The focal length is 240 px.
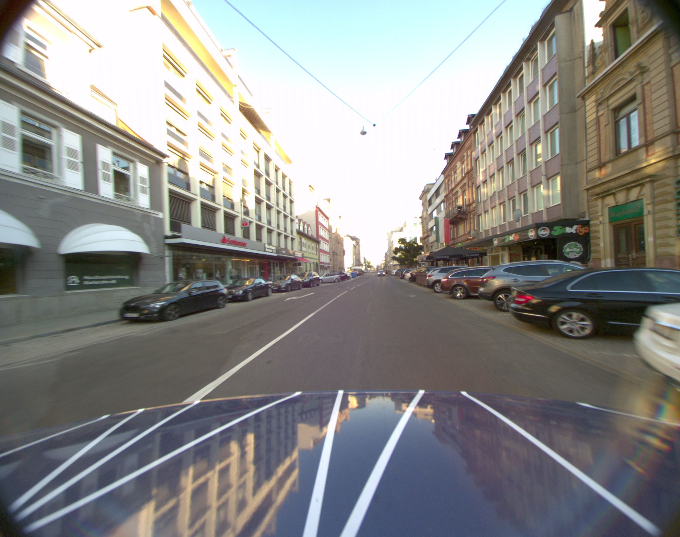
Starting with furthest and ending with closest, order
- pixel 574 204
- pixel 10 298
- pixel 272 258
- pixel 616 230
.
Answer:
pixel 272 258, pixel 574 204, pixel 616 230, pixel 10 298

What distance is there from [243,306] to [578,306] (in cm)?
1275

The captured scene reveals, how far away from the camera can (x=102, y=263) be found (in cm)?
1351

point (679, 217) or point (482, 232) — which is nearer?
point (679, 217)

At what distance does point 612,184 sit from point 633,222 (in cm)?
201

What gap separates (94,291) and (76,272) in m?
1.04

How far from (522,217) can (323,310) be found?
14.8m

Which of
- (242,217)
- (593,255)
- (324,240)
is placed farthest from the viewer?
(324,240)

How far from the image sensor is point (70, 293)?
31.8 feet

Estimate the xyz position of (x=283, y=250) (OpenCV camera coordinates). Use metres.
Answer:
(-6.95, -2.43, 28.65)

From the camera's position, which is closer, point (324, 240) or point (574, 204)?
point (574, 204)

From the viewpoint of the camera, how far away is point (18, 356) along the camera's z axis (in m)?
5.50

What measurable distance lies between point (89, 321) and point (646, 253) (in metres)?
21.8

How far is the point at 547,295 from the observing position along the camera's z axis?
5.07 meters

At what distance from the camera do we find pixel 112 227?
1104 cm

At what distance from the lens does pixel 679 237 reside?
876 cm

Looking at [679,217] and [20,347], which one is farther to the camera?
[679,217]

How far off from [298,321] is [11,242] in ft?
28.7

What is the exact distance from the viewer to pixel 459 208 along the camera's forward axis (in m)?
28.7

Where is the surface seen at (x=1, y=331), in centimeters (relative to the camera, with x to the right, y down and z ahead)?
(-1057, 186, 742)

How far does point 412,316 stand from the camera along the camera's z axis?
8.44 meters

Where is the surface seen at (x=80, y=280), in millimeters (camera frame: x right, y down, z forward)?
(-10974, 408, 10058)

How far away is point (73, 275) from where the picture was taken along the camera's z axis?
9.86 meters
